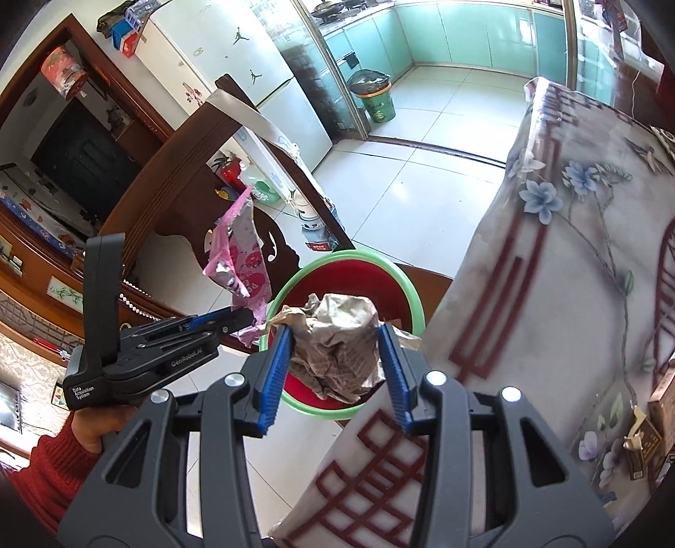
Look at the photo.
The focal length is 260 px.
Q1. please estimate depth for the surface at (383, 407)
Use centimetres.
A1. approx. 21.2 cm

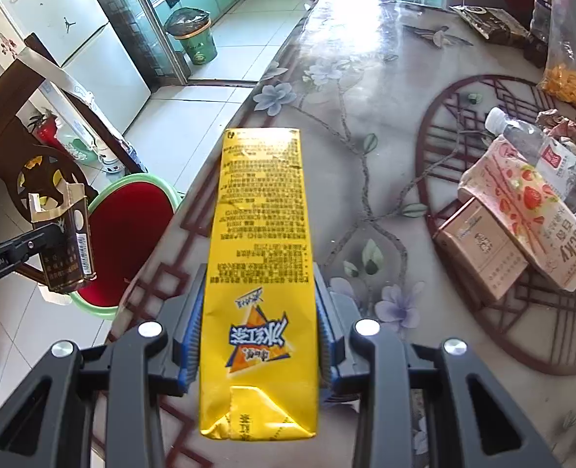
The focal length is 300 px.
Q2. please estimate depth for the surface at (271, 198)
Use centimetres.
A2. approx. 11.5 cm

